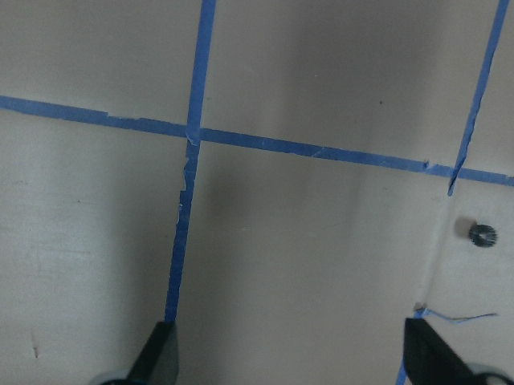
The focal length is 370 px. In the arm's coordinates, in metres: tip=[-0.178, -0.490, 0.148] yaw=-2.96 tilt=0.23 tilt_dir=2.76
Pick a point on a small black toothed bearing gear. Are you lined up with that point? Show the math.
Small black toothed bearing gear: pixel (483, 234)
Spot straight below the gripper: (236, 221)
Gap right in the image: about 0.243 m
Gap up in the image: about -0.030 m
Image right, in the arm's axes = (cos(yaw), sin(yaw)) = (cos(-2.96), sin(-2.96)) = (-0.984, -0.181)
Image up, in the arm's axes = (-sin(yaw), cos(yaw)) = (0.181, -0.984)
Move = gap right * image right + gap up * image up = 0.243 * (-0.984, -0.181) + (-0.030) * (0.181, -0.984) = (-0.245, -0.014) m
Goal = tip + move = (-0.178, -0.490) + (-0.245, -0.014) = (-0.423, -0.504) m
Distance to move = sqrt((-0.245)^2 + (-0.014)^2) = 0.245 m
Lined up (within 0.02 m)? 0.245 >= 0.02, so no
